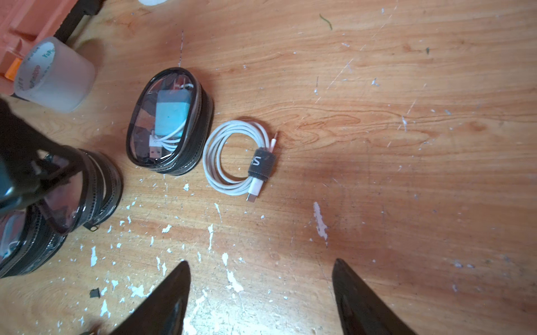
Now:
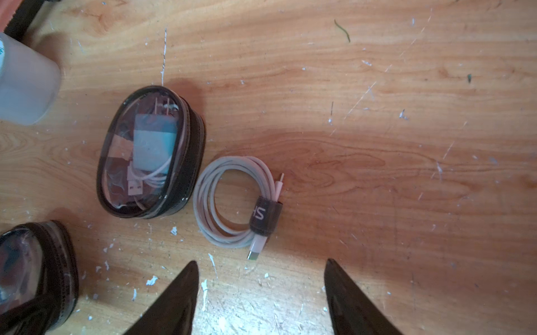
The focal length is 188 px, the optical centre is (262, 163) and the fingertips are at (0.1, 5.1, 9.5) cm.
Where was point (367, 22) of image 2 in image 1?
[346, 13]
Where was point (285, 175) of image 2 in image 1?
[278, 135]
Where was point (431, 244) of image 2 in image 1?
[398, 181]
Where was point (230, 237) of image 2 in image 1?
[232, 186]
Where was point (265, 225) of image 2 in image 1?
[261, 170]
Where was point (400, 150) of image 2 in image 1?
[372, 110]
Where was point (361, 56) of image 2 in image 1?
[341, 39]
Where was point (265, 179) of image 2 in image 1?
[262, 138]
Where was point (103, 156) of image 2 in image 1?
[132, 123]
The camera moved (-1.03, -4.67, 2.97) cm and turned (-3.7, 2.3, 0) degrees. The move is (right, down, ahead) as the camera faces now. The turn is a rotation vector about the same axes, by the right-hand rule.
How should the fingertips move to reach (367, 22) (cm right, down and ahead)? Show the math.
Match in image 1: (346, 13)
Lens distortion: small, but non-square pixels can throw off triangulation
Depth by eye ~ 16.3 cm
Right of the camera ~ 9.1 cm
Down from the camera ~ -11.4 cm
From the fingertips = (right, down, depth) - fingertips = (9.1, -11.4, 16.3) - (0.1, 5.1, 9.5) = (9.0, -16.5, 6.8) cm
Is that point where the fingertips would close? no
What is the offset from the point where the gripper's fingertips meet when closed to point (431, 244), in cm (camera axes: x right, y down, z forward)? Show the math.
Match in image 1: (398, 181)
Lens distortion: small
Corrected for the turn = (398, 181) rotated by (3.7, -2.3, 0) degrees = (386, 168)
Shift in y = 168 - 244 = -76 px
Pixels from centre = 168 - 163 = 5 px
Depth = (focal length * move down - pixels from centre * move ahead) / shift = (188 * (-4.67) - 5 * 2.97) / (-76) = (-877.96 - 14.85) / (-76) = -892.81 / (-76) = 11.7 cm
Right of the camera ~ 10.5 cm
Down from the camera ~ 4.8 cm
From the fingertips = (right, down, depth) - fingertips = (10.5, 4.8, 11.7) - (0.1, 5.1, 9.5) = (10.4, -0.3, 2.2) cm
Is that point where the fingertips would close? no
